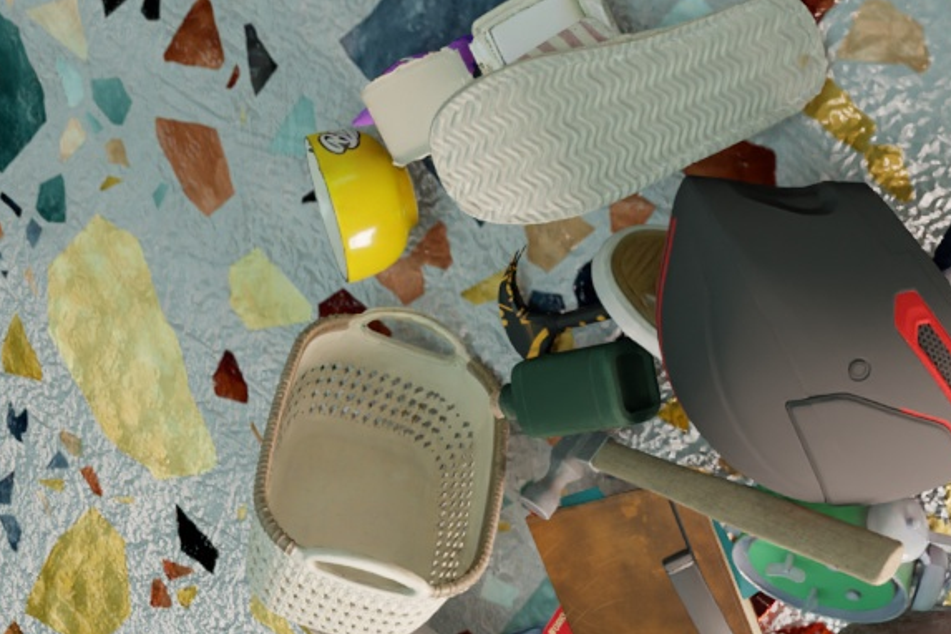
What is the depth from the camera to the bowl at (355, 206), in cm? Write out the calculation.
Edge pixels: (332, 130), (377, 275)
True size across the line of sight ≈ 11.7 cm
Size in pixels = √((377 − 332)² + (275 − 130)²) = 152 px
Focal length ≈ 1520 px
Depth = focal length × true size ÷ size in pixels = 1520 × 11.7 ÷ 152 = 117.0 cm
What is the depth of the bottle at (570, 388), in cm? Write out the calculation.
Edge pixels: (500, 408), (658, 375)
True size across the line of sight ≈ 11.8 cm
Size in pixels = √((658 − 500)² + (408 − 375)²) = 161 px
Depth = focal length × true size ÷ size in pixels = 1520 × 11.8 ÷ 161 = 111.4 cm
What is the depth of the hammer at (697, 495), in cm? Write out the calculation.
Edge pixels: (533, 483), (904, 560)
True size across the line of sight ≈ 25.7 cm
Size in pixels = √((904 − 533)² + (560 − 483)²) = 379 px
Depth = focal length × true size ÷ size in pixels = 1520 × 25.7 ÷ 379 = 103.1 cm
